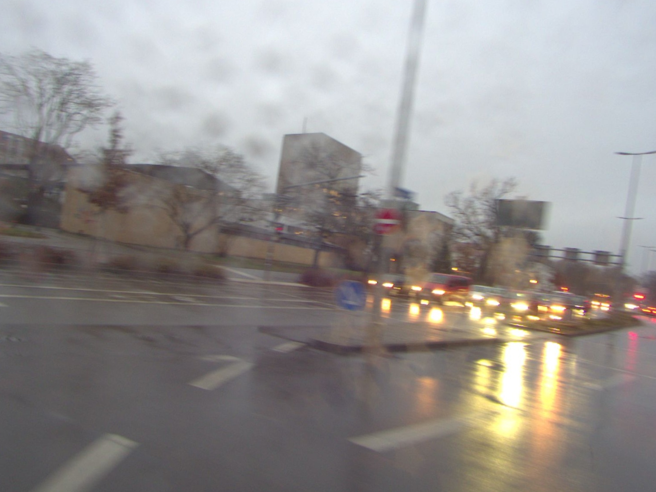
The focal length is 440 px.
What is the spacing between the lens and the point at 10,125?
42557 millimetres

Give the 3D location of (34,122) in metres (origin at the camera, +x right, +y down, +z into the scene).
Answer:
(-30.30, -12.25, 43.89)

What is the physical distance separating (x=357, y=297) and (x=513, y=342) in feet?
21.9

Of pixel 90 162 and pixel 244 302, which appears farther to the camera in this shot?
pixel 90 162

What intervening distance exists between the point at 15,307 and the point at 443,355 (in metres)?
8.23

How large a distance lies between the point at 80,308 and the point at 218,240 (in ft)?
119

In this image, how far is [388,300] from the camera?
28.4 feet

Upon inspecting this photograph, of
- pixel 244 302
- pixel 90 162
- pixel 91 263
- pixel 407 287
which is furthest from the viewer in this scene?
pixel 91 263

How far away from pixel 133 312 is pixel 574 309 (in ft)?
62.2

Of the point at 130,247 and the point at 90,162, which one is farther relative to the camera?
the point at 130,247

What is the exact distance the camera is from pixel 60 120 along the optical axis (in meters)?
44.2

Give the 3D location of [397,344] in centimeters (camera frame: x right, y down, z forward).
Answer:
(140, 192, 896)

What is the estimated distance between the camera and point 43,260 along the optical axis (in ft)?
53.7

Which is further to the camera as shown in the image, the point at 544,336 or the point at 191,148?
the point at 191,148

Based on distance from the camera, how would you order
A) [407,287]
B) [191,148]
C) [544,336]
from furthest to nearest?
1. [191,148]
2. [544,336]
3. [407,287]

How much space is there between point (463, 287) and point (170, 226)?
25651mm

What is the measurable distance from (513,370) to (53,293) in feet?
33.7

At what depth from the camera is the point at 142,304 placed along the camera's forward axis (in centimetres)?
1031

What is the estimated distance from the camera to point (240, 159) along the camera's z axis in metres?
28.7

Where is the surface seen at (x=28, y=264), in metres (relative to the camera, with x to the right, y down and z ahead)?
(-11.13, 0.67, 15.64)

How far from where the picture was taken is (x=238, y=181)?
1300 inches

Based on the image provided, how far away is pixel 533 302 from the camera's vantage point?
24115 mm

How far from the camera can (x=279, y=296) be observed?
8.70 m
